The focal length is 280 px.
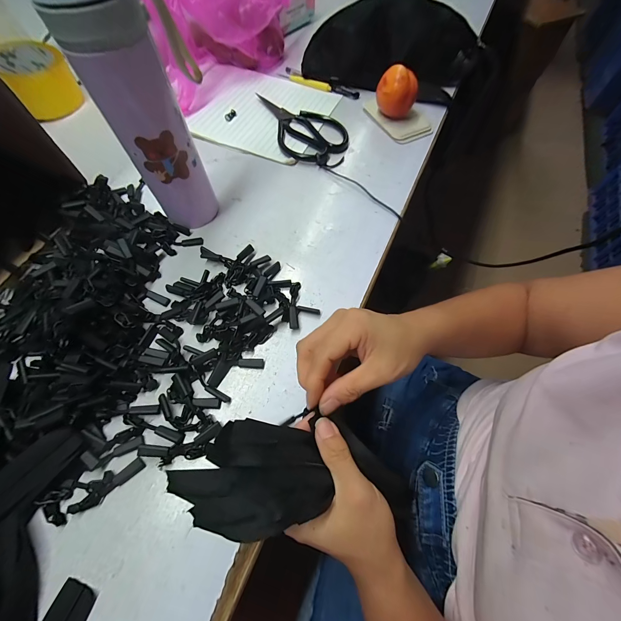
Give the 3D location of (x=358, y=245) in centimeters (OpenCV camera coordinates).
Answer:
(5.7, -7.7, 33.4)

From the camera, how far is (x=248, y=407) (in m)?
0.26

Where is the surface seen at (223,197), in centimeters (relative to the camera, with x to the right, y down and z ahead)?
(-11.5, -14.8, 36.8)

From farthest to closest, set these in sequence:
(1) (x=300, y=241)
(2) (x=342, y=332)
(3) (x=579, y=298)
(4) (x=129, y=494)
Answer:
(1) (x=300, y=241) > (3) (x=579, y=298) > (4) (x=129, y=494) > (2) (x=342, y=332)

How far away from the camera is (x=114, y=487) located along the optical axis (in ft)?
0.75

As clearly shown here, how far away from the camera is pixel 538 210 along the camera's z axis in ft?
5.34

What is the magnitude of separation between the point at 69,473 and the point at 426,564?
0.33 metres

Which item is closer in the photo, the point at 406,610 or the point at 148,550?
the point at 406,610

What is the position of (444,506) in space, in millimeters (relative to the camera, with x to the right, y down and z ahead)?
(125, 183, 261)

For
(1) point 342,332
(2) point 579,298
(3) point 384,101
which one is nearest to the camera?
(1) point 342,332

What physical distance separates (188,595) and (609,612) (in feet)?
0.81

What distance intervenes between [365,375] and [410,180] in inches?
11.56

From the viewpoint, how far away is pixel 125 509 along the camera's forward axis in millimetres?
221

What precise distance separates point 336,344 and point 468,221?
2.30m

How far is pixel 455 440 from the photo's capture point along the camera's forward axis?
28.8 centimetres

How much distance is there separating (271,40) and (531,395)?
0.64 m

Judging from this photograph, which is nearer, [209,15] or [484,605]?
[484,605]

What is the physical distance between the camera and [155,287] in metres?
0.31

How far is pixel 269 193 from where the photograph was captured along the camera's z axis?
372mm

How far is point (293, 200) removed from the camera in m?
0.37

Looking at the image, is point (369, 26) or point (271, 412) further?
point (369, 26)

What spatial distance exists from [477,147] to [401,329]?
2.05 metres

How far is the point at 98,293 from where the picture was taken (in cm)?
27.4
